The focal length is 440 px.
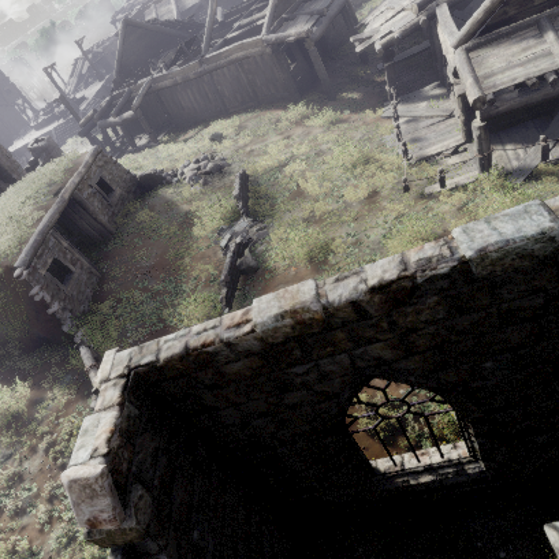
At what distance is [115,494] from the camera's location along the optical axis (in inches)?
162

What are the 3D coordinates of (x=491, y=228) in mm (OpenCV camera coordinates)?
(1932, -467, 4244)

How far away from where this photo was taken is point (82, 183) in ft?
56.1

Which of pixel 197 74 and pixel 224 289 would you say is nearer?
pixel 224 289

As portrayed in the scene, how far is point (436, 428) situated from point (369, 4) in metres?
35.2

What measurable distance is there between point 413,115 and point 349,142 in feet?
11.1

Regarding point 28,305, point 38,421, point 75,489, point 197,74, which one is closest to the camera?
point 75,489

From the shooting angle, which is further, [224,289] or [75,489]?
[224,289]

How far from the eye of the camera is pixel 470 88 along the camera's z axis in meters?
13.5

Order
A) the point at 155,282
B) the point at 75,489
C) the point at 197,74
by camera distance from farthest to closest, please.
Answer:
the point at 197,74 > the point at 155,282 > the point at 75,489

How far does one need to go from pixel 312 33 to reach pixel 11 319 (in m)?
18.5

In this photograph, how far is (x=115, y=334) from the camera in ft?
43.9

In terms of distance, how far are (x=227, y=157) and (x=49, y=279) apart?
10.6 m

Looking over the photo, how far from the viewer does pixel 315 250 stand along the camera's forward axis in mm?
14415

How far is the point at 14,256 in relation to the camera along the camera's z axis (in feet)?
43.6

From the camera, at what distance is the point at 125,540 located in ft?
14.1

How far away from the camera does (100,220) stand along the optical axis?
17.3m

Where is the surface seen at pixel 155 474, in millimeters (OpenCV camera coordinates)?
(-1427, 2222, 4855)

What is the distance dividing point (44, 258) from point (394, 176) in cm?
1259

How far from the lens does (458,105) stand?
15.4 metres

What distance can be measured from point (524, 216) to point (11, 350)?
1487 cm

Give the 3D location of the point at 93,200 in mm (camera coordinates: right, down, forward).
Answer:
(-7685, -3263, 17350)
